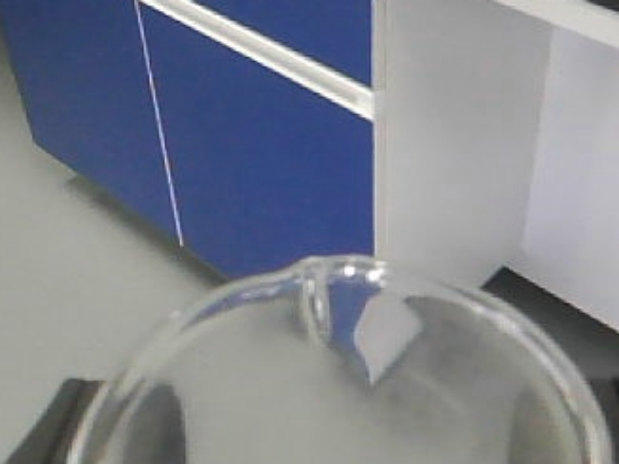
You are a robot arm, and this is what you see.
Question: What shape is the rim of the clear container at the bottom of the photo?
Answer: The rim is round, with a small spout at the far edge.

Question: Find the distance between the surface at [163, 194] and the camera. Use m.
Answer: about 1.43 metres

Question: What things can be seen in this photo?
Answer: A clear container held by dark gripper fingers, blue and white cabinets, and a grey floor are in view.

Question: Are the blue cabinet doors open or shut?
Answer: They are shut.

